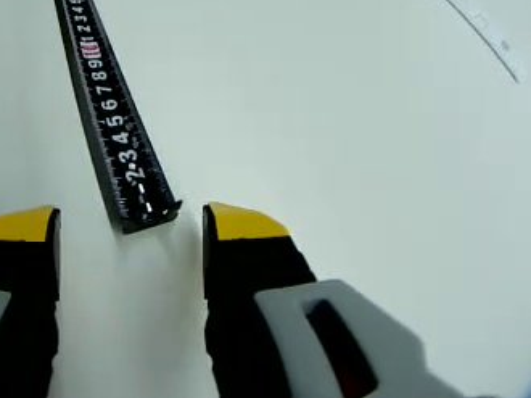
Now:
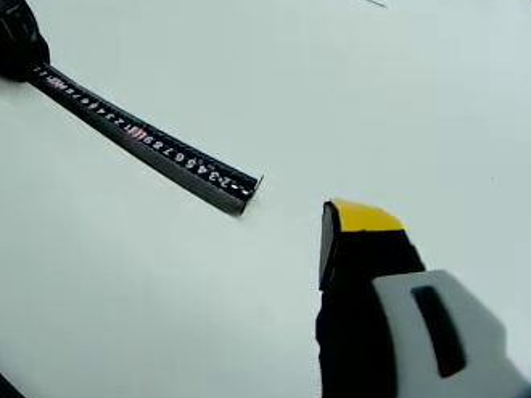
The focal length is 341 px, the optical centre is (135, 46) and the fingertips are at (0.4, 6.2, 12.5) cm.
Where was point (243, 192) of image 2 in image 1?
[145, 207]
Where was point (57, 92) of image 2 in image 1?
out of view
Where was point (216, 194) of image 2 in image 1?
[110, 181]
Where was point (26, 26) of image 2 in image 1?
out of view
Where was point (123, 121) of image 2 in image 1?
[88, 30]
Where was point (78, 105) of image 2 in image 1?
out of view
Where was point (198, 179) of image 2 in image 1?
[104, 150]
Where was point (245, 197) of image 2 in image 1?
[146, 218]
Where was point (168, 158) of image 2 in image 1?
[93, 99]
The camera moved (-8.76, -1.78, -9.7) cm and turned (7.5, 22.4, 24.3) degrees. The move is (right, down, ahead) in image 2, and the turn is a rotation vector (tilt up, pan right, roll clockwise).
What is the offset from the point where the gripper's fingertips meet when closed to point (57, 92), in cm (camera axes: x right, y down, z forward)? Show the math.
Match in image 1: out of view, so can't triangulate
Depth by eye ≈ 30.5 cm
Right of the camera ≈ -7.2 cm
Down from the camera ≈ 4.2 cm
Offset = (right, down, depth) - fingertips = (-7.2, 4.2, 30.5) - (0.4, 6.2, 12.5) = (-7.6, -2.0, 18.0) cm
If I closed now, would that point be between the fingertips? no
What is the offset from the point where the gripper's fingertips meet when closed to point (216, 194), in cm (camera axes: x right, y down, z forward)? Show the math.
Match in image 1: (110, 181)
Lens distortion: large, but it has little effect on this depth
Corrected for the turn = (110, 181) rotated by (-7.5, -22.4, -24.3) degrees = (43, 277)
Parallax in x = 43 - 216 = -173 px
Pixels from centre = 43 - 135 = -92 px
Depth = (focal length · move right - pixels from centre · move ahead) / parallax = (341 · (-8.76) - (-92) · (-9.7)) / (-173) = (-2987.16 - 892.4) / (-173) = -3879.56 / (-173) = 22.4 cm
Right of the camera ≈ 5.8 cm
Down from the camera ≈ 10.6 cm
Offset = (right, down, depth) - fingertips = (5.8, 10.6, 22.4) - (0.4, 6.2, 12.5) = (5.4, 4.4, 9.9) cm
If I closed now, would that point be between the fingertips? no
